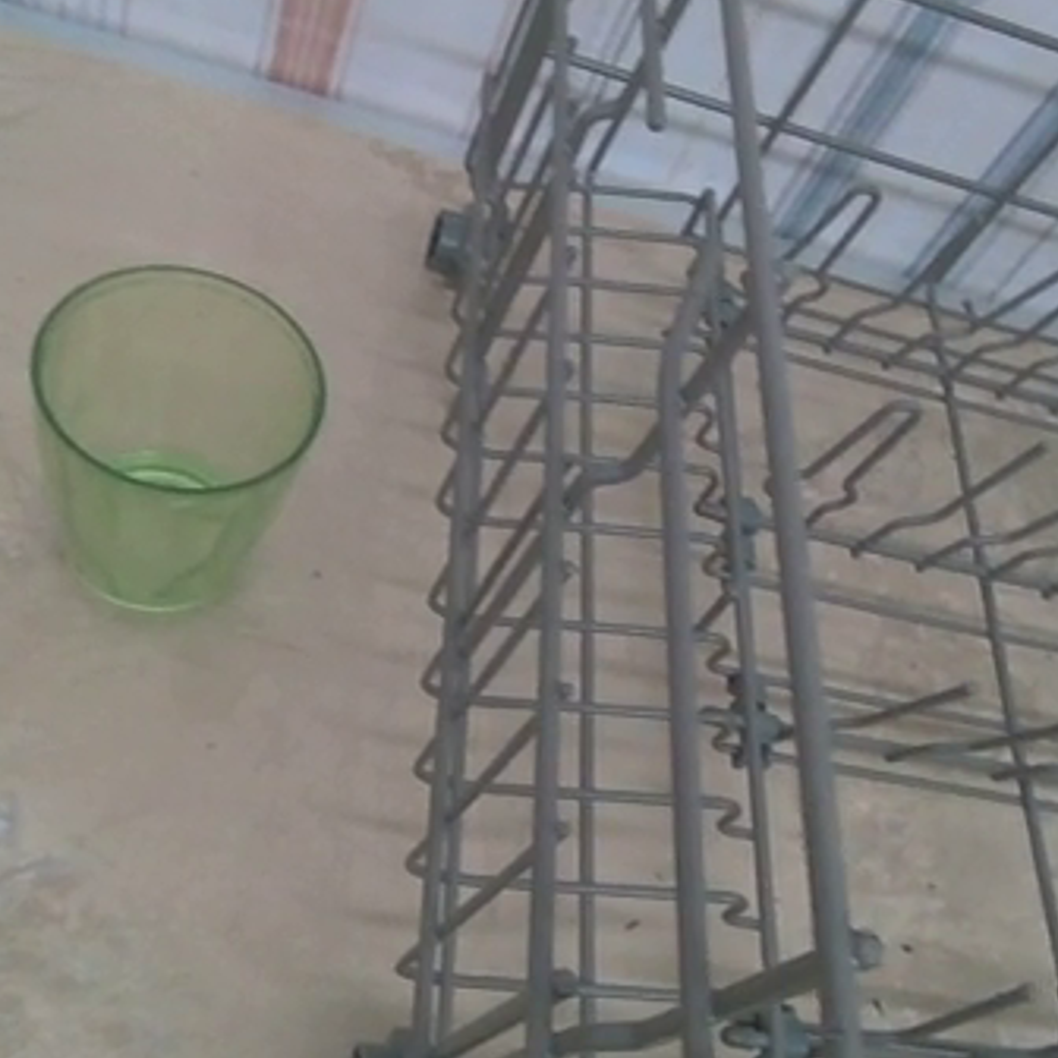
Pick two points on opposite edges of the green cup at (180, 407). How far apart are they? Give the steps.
True size ≈ 10.6 cm
Endpoints: (165, 268), (203, 603)
Apparent size = sqrt((203 - 165)^2 + (603 - 268)^2) = 337 px
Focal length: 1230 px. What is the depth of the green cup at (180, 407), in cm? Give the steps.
Distance from the camera = focal length * true size / apparent size = 1230 * 10.6 / 337 = 38.7 cm
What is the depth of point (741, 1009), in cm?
18.4
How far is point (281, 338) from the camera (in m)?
0.38
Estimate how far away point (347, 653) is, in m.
0.42
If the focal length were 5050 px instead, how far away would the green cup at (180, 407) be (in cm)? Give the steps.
Distance from the camera = focal length * true size / apparent size = 5050 * 10.6 / 337 = 158.8 cm
